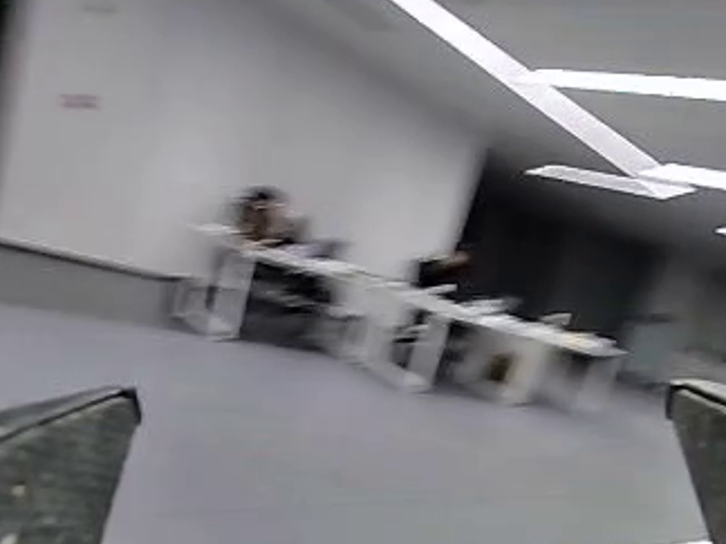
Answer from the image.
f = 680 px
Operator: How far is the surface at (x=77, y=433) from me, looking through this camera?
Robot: Somewhere near 84 millimeters.
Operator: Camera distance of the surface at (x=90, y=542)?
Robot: About 87 millimeters from the camera.
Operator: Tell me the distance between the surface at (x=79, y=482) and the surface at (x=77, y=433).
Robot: I get 6 millimeters.
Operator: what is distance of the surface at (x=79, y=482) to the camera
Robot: Roughly 84 millimeters from the viewpoint.
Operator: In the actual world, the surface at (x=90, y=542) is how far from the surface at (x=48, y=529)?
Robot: Best guess: 12 millimeters.
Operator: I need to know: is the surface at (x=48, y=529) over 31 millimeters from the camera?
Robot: Yes.
